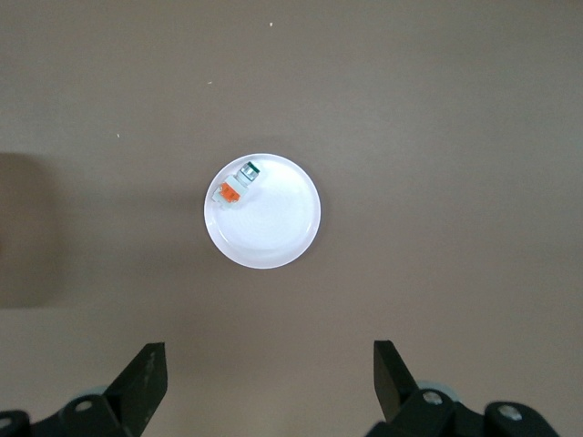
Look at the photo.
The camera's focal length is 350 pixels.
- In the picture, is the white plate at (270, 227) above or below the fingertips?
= above
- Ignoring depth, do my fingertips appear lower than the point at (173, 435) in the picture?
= no
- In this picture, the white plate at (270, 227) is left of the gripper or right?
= left
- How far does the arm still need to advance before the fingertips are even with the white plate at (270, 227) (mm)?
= 417
